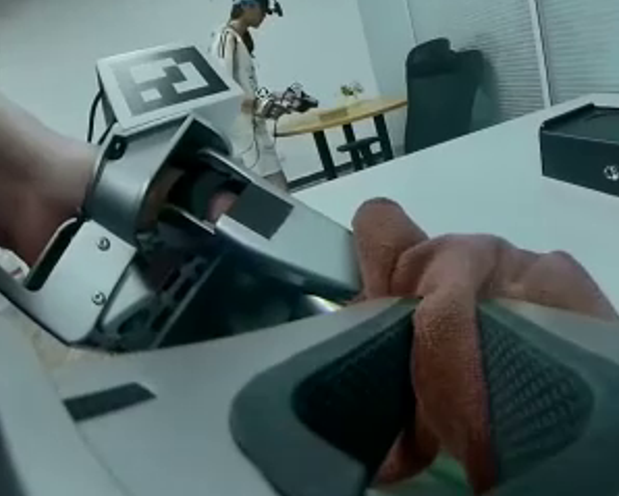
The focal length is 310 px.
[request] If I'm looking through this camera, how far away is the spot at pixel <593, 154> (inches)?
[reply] The spot at pixel <593, 154> sits about 9.8 in away.
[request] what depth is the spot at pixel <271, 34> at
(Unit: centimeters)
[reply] Its depth is about 252.4 cm.
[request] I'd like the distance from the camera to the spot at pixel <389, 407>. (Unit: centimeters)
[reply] Estimated at 10.6 cm.
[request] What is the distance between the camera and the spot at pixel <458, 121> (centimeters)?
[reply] Roughly 126.0 cm from the viewpoint.
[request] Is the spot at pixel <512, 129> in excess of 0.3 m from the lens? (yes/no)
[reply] yes
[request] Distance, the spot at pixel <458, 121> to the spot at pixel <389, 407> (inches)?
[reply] Somewhere around 57.5 in.
